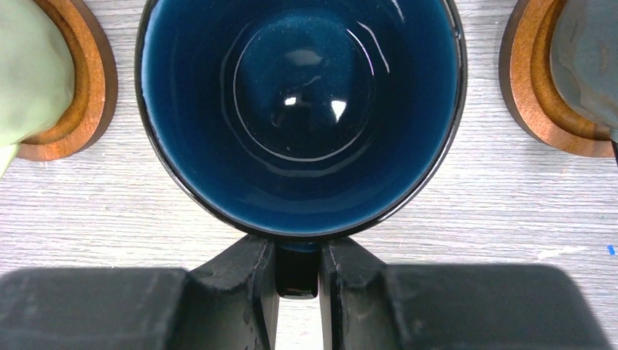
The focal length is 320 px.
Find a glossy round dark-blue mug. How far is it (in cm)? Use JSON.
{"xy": [301, 92], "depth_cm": 14.7}
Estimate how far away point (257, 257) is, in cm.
8.9
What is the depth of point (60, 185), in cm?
21.3
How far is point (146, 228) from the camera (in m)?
0.22
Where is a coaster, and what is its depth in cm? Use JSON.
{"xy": [544, 116], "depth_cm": 16.0}
